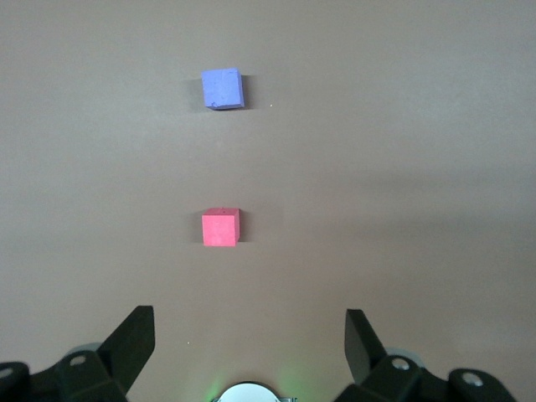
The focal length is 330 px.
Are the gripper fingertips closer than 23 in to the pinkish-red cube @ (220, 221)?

yes

